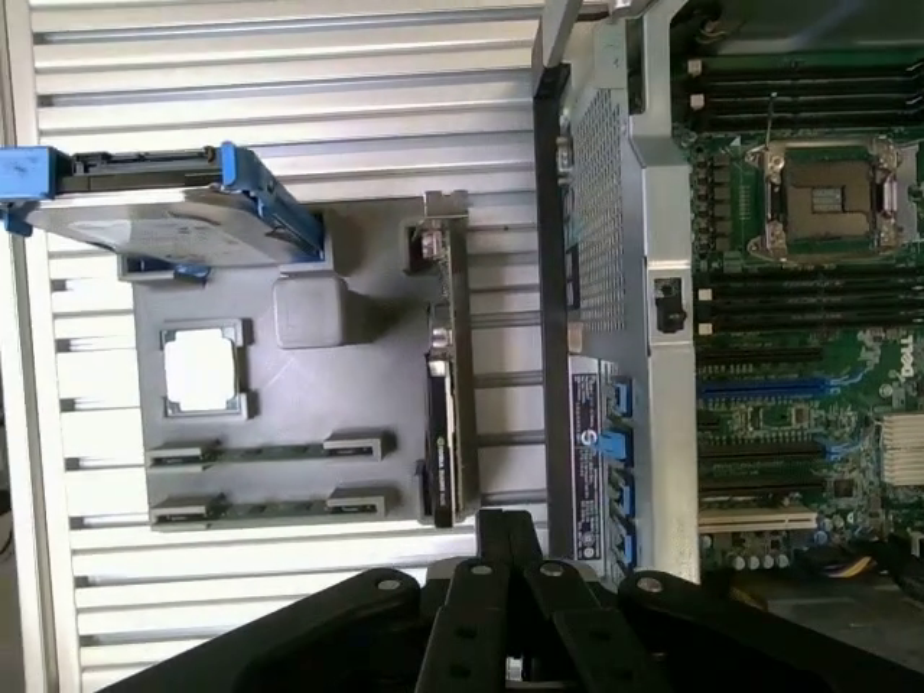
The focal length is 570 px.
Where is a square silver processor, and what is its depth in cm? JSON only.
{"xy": [199, 352], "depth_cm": 35.3}
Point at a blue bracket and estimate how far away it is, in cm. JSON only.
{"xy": [246, 173], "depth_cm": 21.2}
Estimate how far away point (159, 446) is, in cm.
35.9
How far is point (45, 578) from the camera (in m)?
0.382
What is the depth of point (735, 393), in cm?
35.2
